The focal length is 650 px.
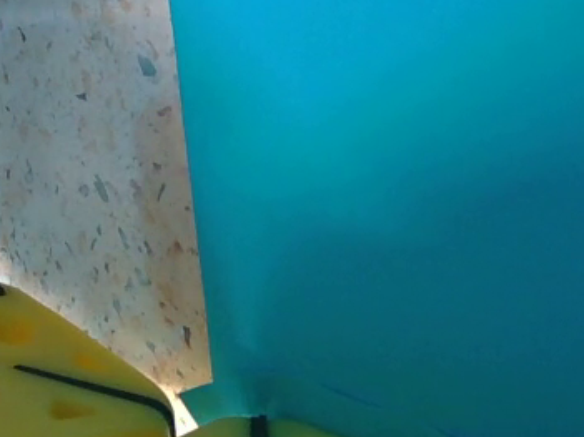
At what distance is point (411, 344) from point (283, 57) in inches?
1.38

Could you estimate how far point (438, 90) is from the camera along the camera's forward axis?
0.06m

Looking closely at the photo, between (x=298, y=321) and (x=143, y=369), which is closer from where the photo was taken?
(x=298, y=321)

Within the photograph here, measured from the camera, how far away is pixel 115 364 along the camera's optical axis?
93 millimetres

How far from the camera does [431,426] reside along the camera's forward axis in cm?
7.3

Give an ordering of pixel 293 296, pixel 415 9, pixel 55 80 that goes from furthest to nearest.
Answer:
pixel 55 80 → pixel 293 296 → pixel 415 9

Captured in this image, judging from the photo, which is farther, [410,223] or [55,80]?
[55,80]

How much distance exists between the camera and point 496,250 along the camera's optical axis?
62 millimetres

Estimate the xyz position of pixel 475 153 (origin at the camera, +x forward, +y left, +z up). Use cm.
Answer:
(6.1, -1.7, 0.6)

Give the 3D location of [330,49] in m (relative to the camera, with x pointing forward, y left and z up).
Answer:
(0.069, -0.004, 0.018)

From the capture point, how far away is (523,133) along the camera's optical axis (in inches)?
2.27

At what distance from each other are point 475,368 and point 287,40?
0.133 feet

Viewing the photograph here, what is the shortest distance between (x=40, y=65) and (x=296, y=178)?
0.06m

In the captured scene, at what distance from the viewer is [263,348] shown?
8.9cm

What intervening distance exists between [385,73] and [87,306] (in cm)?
8.4

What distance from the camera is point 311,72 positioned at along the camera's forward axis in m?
0.07

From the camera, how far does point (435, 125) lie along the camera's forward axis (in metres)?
0.06

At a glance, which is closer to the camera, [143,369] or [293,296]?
[293,296]

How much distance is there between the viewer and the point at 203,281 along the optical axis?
96 millimetres

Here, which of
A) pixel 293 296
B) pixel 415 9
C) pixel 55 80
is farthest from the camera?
pixel 55 80

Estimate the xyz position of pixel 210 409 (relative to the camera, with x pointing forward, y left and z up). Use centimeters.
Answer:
(10.3, 1.3, -3.0)

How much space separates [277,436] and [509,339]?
3.4 centimetres

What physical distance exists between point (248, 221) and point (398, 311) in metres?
0.02
